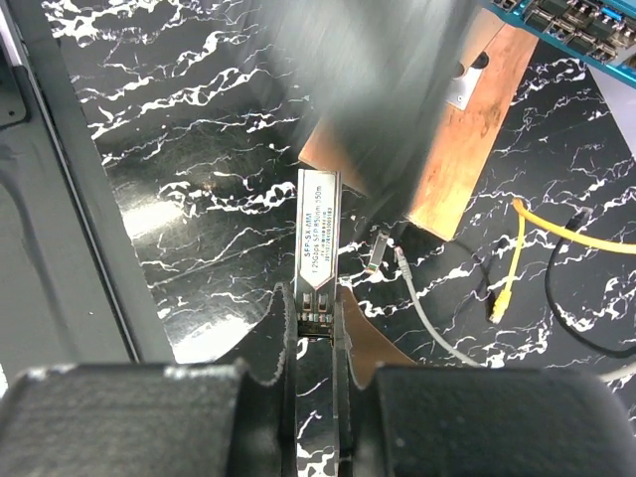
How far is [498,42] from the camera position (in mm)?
559

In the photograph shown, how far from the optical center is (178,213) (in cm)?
46.2

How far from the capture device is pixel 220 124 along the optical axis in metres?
0.487

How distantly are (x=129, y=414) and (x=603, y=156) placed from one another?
2.324ft

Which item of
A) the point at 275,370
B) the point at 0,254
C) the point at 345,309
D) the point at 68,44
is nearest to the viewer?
the point at 275,370

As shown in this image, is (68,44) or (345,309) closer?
(345,309)

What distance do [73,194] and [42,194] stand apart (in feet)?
0.101

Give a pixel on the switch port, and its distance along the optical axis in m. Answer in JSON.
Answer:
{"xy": [556, 18], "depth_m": 0.219}

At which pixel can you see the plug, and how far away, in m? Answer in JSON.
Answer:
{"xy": [318, 229], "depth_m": 0.122}

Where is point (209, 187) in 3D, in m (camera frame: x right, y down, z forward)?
(-0.137, -0.067, 0.473)

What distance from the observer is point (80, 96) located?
1.524 feet

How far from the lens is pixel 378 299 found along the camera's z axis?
1.591 ft

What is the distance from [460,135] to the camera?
1.720 ft

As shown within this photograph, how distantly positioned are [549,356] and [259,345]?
0.541 metres

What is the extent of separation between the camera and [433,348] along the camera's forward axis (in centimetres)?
48.7

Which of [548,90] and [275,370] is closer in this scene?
[275,370]

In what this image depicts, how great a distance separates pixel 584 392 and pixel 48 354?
50.8cm

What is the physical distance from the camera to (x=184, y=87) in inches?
19.16

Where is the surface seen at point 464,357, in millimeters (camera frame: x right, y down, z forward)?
(180, 145, 490)
